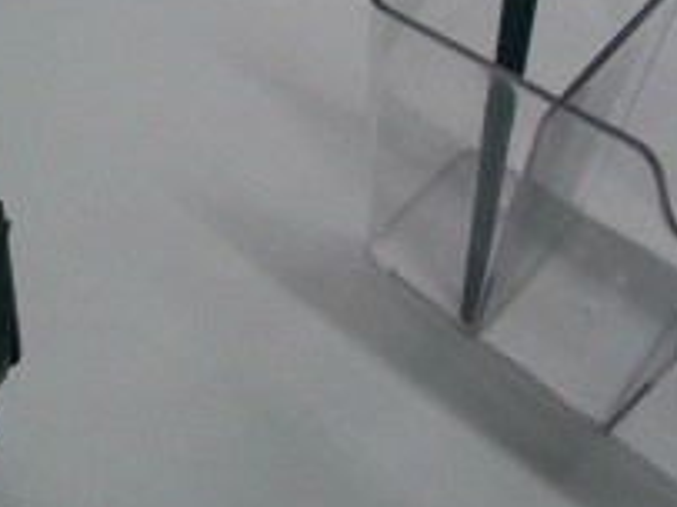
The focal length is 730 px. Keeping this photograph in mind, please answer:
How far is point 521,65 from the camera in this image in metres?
0.176

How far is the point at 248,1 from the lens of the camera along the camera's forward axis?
289 mm

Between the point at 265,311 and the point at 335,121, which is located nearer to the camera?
the point at 265,311

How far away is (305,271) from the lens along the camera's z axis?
226 millimetres

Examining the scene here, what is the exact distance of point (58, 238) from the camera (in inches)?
9.15

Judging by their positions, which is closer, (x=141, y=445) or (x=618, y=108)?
(x=618, y=108)

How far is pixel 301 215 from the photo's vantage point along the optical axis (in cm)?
23.6

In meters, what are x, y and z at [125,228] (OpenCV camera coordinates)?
(-0.070, -0.008, 0.234)

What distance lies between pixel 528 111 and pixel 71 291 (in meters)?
0.154

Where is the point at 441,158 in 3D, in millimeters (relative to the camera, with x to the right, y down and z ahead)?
(22, -21, 160)

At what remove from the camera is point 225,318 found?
21.8cm

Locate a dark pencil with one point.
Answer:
(498, 91)

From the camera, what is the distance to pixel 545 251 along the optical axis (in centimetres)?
16.6

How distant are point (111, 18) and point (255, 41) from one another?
62 millimetres

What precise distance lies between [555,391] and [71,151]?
0.176m

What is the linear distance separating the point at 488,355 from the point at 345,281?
47 mm

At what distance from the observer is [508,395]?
0.206 m

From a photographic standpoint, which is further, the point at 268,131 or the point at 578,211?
the point at 268,131

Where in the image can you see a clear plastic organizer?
(561, 211)
